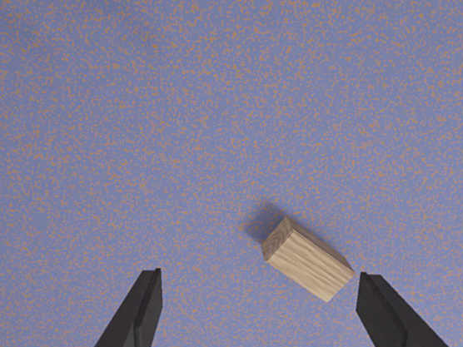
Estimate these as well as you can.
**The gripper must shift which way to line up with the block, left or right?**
For the block, it's right.

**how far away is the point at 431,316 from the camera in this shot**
The depth is 0.282 m.

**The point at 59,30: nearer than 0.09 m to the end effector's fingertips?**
no

